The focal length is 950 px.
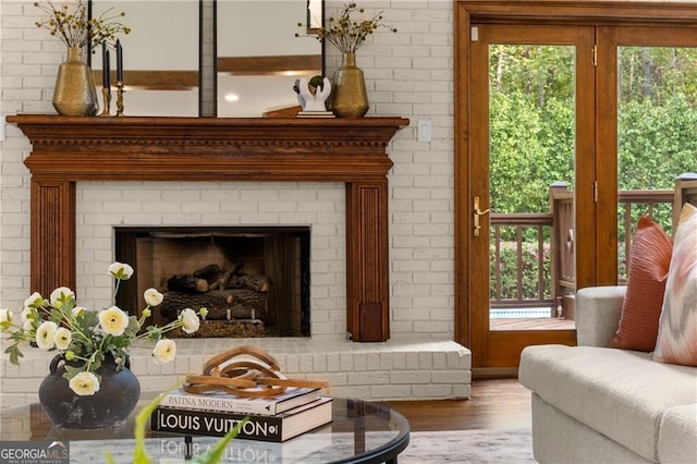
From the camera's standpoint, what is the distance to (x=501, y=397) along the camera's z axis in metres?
4.70

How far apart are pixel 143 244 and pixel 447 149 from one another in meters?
1.68

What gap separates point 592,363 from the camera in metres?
2.72

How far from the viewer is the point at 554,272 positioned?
531 cm

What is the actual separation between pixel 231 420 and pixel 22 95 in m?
3.36

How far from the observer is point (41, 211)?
4723 mm

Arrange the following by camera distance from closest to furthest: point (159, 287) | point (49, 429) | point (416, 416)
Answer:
1. point (49, 429)
2. point (416, 416)
3. point (159, 287)

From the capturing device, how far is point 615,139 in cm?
531

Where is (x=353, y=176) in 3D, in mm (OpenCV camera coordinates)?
(25, -279, 4832)

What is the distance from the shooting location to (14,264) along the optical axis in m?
4.82

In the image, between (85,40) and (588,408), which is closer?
(588,408)

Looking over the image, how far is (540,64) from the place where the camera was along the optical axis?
5.27m

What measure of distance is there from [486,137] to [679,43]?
4.07 ft

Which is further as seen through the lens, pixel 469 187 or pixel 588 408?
pixel 469 187

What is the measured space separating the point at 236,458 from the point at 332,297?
10.2 feet

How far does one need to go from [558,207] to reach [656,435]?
10.5ft

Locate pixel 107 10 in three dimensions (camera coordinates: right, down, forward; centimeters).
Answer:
(-123, -113, 484)

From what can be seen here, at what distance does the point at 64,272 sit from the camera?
15.5ft

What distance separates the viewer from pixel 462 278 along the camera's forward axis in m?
5.05

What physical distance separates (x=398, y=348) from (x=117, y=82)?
6.37 ft

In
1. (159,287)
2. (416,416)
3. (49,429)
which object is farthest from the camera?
(159,287)

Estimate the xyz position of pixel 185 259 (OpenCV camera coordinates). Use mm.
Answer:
(-865, 147, 5059)

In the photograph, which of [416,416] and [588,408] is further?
[416,416]
